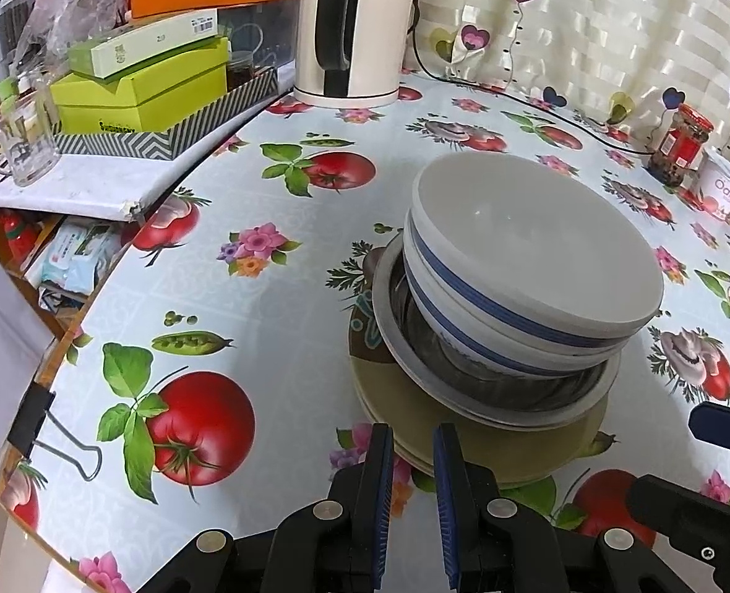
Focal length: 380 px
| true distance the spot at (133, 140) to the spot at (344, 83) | 25 centimetres |
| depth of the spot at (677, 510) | 7 centimetres |
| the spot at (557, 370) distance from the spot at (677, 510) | 7 centimetres |
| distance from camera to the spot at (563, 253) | 15 centimetres |
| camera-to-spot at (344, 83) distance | 41 centimetres |
